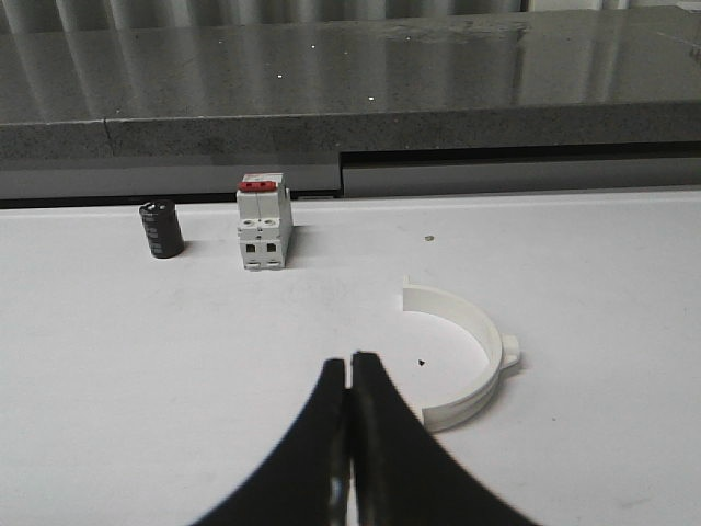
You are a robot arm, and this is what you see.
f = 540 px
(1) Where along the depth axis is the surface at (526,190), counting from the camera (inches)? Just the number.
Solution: 23.0
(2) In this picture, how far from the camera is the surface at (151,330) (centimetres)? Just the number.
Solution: 40.7
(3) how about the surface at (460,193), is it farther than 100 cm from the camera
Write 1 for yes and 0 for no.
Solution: 0
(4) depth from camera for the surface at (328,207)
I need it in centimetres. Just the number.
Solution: 56.9
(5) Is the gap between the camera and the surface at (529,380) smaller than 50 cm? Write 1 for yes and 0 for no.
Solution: 1
